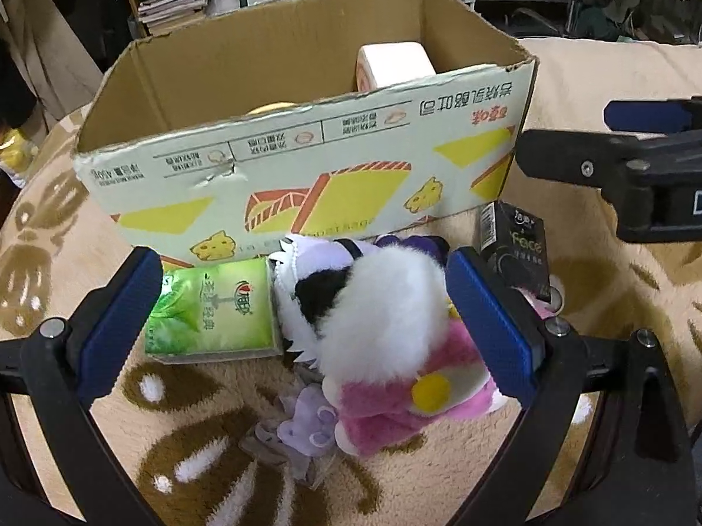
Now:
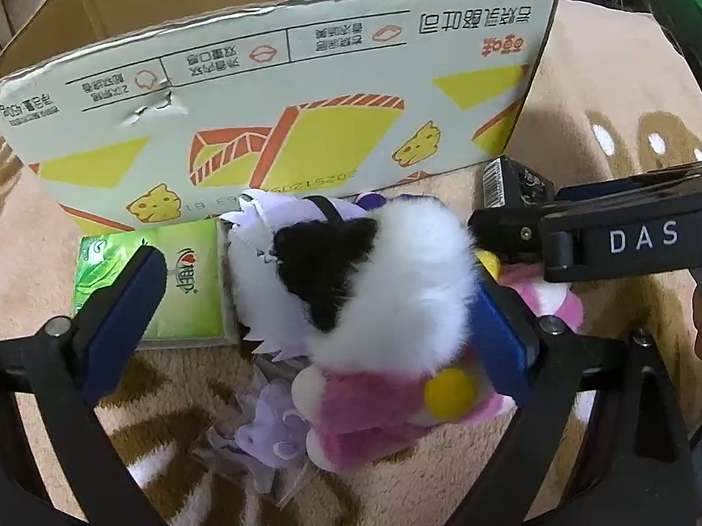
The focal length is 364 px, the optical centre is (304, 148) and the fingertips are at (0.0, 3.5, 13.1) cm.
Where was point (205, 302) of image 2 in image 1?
[258, 322]
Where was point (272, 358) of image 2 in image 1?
[309, 365]
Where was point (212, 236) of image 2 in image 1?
[263, 271]
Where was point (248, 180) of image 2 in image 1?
[290, 227]
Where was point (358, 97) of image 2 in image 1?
[375, 164]
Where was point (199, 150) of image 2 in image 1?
[253, 206]
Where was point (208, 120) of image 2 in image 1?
[262, 184]
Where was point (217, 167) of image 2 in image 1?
[266, 218]
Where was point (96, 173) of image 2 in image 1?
[167, 223]
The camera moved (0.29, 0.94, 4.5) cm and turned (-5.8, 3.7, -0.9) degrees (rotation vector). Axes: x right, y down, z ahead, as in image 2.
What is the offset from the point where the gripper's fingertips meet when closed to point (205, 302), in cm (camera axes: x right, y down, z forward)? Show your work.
In image 1: (258, 322)
Lens distortion: too large to triangulate
Depth by eye ≈ 12.7 cm
Right of the camera ≈ -3.8 cm
Down from the camera ≈ 5.9 cm
From the fingertips = (right, down, depth) - fingertips = (-3.8, 5.9, 12.7) - (0.0, 3.5, 13.1) = (-3.8, 2.4, -0.4) cm
Between the fingers? no
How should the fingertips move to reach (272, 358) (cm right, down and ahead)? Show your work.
In image 1: (309, 365)
Lens distortion: too large to triangulate
Depth by eye ≈ 13.8 cm
Right of the camera ≈ -1.4 cm
Down from the camera ≈ 9.0 cm
From the fingertips = (right, down, depth) - fingertips = (-1.4, 9.0, 13.8) - (0.0, 3.5, 13.1) = (-1.4, 5.5, 0.7) cm
Between the fingers? no
